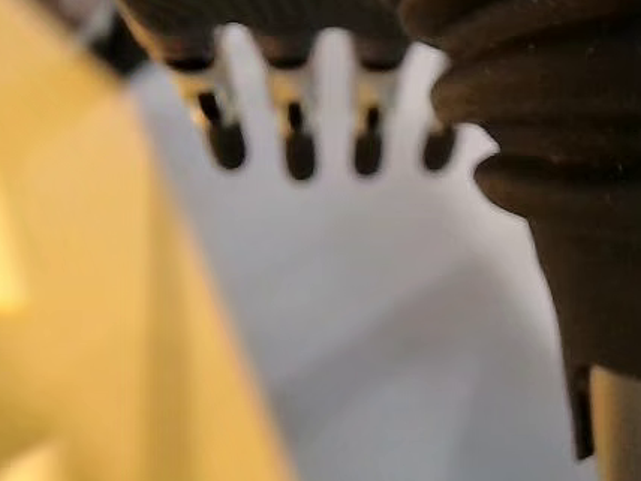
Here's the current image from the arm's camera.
- What depth does the camera see point x=629, y=324 at (m)?
- 0.067 meters
- What depth does the camera see point x=5, y=463 at (m)?
- 0.112 meters
- How far does the camera sit from point x=619, y=138 (m)?
- 0.059 meters
